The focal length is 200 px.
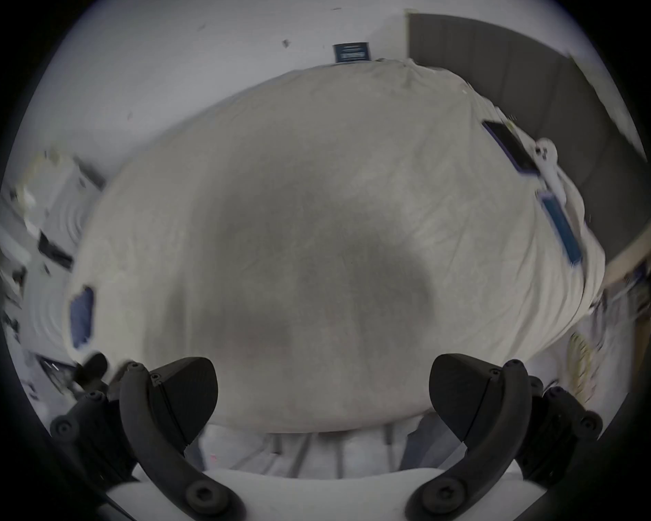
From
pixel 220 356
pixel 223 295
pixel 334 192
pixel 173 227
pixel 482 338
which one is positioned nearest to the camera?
pixel 482 338

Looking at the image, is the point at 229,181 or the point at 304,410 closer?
the point at 304,410

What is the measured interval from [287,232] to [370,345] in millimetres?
164

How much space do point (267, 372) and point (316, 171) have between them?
0.28m

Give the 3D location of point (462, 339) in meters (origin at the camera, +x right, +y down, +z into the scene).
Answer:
(0.146, 0.085, 0.163)

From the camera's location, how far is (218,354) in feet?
0.63

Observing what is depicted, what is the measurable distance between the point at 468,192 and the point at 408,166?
98 millimetres

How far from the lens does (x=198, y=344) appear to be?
0.652ft

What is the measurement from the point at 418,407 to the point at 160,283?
393 mm

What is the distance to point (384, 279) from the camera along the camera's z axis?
0.663 feet

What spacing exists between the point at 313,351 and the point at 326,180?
0.23m

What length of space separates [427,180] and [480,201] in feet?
0.28

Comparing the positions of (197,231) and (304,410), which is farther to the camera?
(197,231)

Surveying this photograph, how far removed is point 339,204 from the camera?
247 mm

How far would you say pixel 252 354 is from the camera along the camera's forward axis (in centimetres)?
18.9

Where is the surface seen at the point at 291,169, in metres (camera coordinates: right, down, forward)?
(-0.055, -0.147, 0.290)

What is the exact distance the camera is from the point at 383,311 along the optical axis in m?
0.19

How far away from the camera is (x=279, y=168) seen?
296 mm

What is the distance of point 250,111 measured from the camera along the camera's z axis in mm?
455

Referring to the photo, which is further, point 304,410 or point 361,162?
point 361,162

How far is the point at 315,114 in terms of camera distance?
0.36 metres

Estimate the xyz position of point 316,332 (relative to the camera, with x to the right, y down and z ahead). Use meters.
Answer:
(-0.009, 0.074, 0.191)

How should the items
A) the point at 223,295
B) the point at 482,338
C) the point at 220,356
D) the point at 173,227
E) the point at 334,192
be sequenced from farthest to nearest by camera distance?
1. the point at 173,227
2. the point at 334,192
3. the point at 223,295
4. the point at 220,356
5. the point at 482,338
